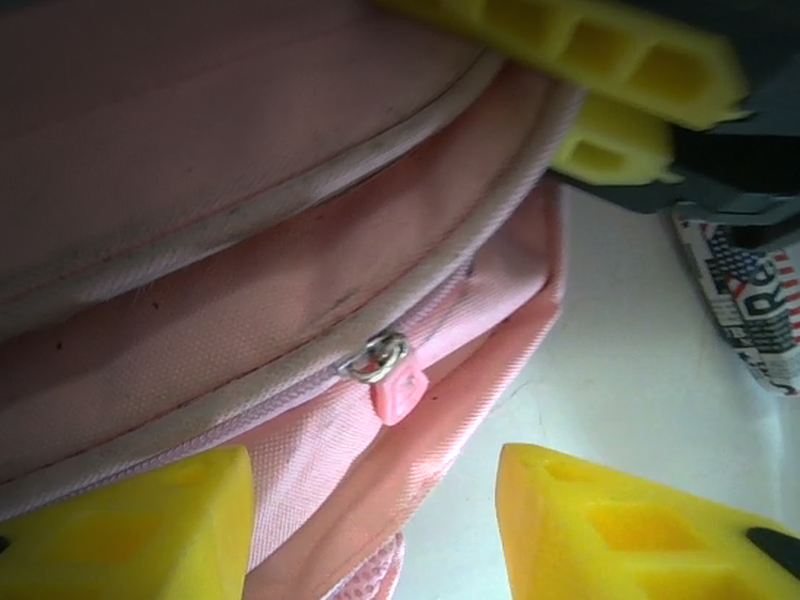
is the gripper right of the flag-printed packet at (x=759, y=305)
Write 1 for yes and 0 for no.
0
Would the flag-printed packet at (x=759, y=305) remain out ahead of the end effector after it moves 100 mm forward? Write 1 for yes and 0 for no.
1
